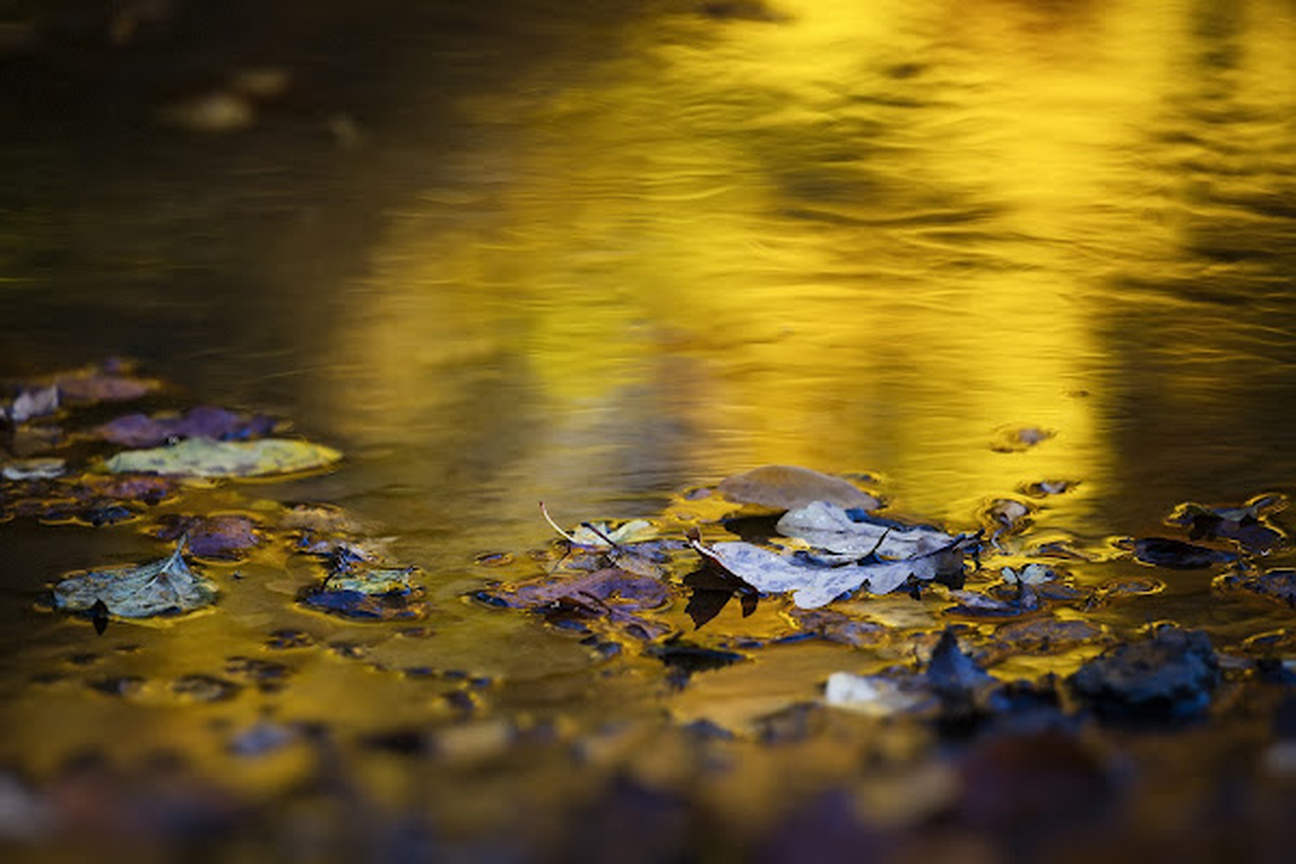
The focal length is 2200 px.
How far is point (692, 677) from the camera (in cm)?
64.0
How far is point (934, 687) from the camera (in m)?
0.62
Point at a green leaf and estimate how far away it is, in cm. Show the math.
Pixel: (225, 459)
Edge pixels: (109, 461), (340, 454)
Apparent size = sqrt((340 - 109)^2 + (461 - 454)^2) = 231 px
Real size ≈ 8.5 cm
Distance = focal length * real size / apparent size = 2200 * 8.5 / 231 = 81.0 cm
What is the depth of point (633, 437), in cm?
83.8
